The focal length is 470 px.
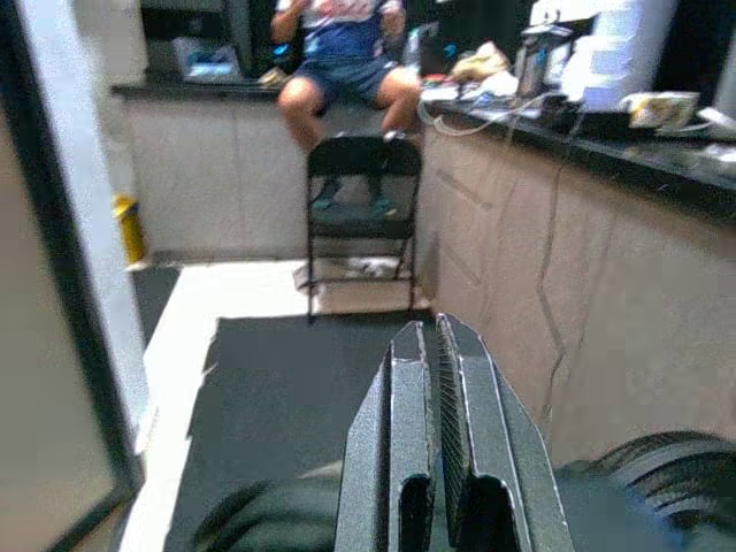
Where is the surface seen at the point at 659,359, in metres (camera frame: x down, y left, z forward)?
(0.132, -0.449, 0.717)

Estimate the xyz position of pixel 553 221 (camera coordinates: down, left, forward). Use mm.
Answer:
(-109, -381, 966)

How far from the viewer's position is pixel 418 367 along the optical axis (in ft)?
0.288

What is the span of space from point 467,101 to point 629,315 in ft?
3.081

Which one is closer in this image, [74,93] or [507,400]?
[507,400]

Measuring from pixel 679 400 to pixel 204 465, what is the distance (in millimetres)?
912

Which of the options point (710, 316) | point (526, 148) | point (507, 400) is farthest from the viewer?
point (526, 148)

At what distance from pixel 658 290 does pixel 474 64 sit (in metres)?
1.252

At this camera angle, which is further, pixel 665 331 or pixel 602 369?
pixel 602 369

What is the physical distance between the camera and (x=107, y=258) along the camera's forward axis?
936 mm

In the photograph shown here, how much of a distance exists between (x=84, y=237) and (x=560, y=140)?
919 millimetres

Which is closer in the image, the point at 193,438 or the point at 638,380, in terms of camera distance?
the point at 638,380

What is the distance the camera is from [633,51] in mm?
1155

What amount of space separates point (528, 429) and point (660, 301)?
2.514 ft

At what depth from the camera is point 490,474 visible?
0.067m

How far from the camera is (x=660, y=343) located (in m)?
0.715

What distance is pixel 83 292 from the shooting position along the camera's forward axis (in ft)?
2.738

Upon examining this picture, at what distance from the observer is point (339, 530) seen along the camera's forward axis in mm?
65

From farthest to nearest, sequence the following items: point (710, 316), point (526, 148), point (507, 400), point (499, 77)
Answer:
point (499, 77)
point (526, 148)
point (710, 316)
point (507, 400)

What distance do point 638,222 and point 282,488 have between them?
2.452 ft

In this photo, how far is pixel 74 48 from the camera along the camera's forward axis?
827mm

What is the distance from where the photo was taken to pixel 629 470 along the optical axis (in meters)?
0.450

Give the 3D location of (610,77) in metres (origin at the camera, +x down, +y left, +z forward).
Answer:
(-0.503, -0.615, 1.187)
